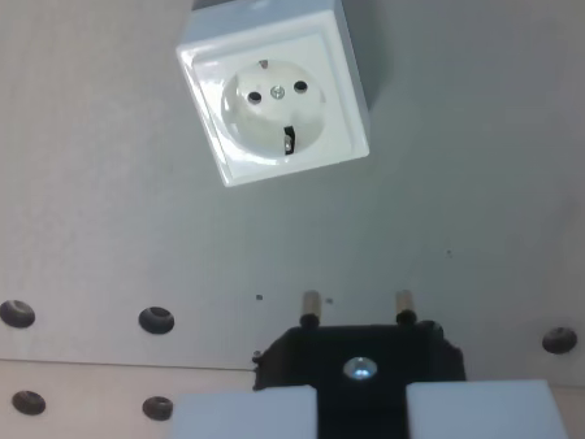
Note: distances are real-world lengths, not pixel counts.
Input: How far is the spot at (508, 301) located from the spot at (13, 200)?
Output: About 24.5 centimeters.
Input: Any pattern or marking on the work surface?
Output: It's plain grey with a few dark round holes and some small dark specks.
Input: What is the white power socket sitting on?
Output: A grey surface with holes
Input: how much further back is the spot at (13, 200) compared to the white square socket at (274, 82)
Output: About 7.2 centimeters.
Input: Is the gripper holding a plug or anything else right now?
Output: A black plug with two metal pins
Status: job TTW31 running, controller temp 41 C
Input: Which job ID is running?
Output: The running job is TTW31.
